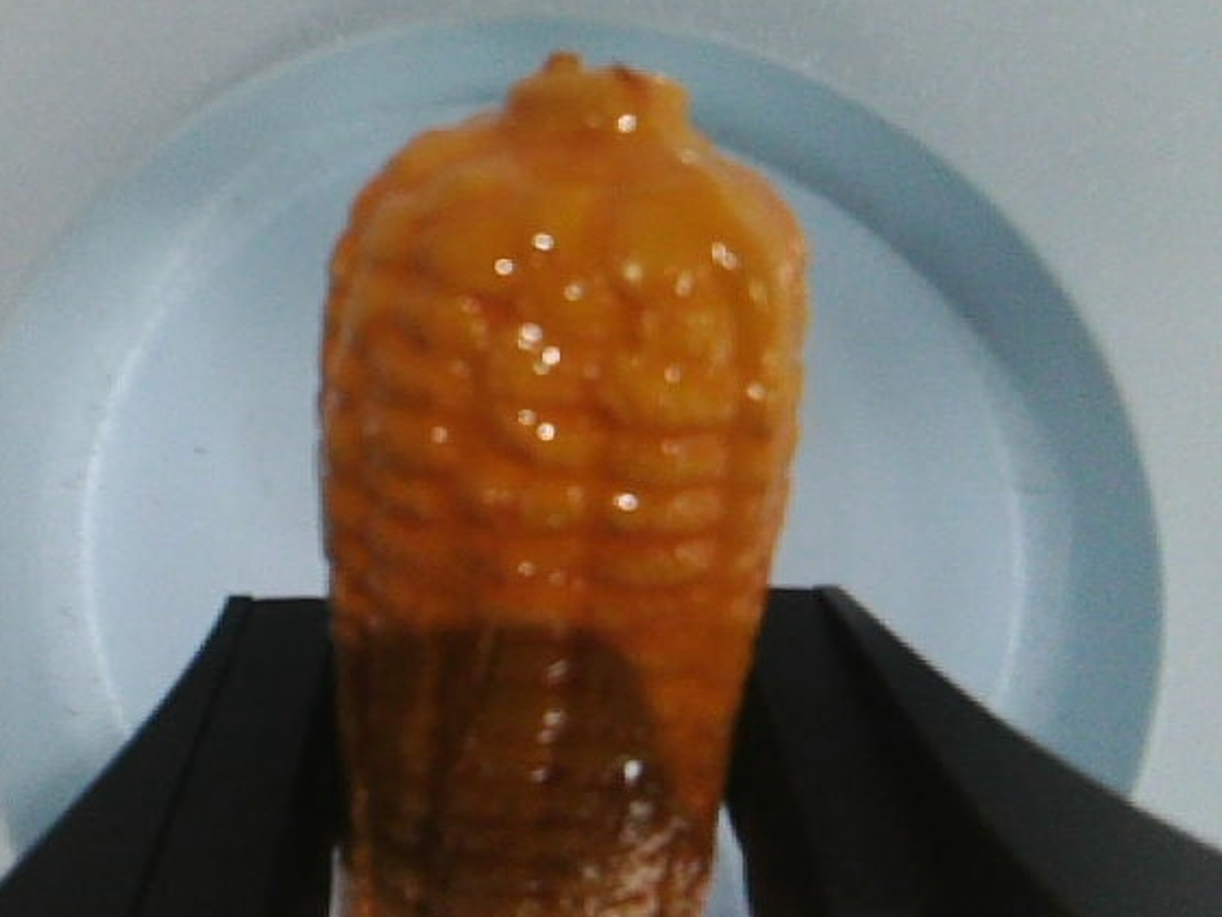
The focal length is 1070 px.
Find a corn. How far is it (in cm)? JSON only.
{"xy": [565, 306], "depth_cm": 7.5}
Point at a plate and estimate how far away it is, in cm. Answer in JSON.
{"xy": [140, 462], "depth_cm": 18.0}
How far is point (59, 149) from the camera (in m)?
0.18
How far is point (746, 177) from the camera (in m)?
0.15
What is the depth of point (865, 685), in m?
0.09
